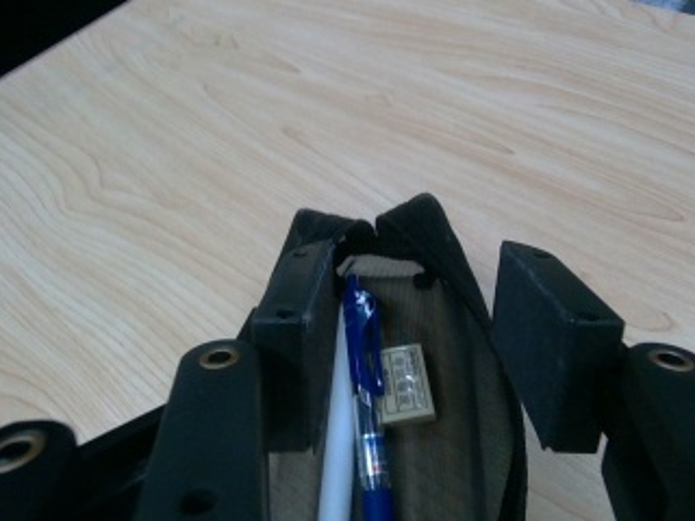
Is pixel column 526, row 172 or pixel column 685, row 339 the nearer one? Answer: That's pixel column 685, row 339.
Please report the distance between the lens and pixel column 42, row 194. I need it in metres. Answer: It's about 0.330 metres away.
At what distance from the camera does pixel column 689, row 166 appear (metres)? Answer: Pixel column 689, row 166 sits about 0.258 metres away.
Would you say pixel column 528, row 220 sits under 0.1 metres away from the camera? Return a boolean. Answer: False
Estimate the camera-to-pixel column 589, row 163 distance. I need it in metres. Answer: About 0.270 metres.
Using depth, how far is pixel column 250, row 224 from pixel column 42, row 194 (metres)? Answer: Roughly 0.159 metres in a straight line.
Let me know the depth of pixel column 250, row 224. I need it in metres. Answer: About 0.285 metres from the camera.
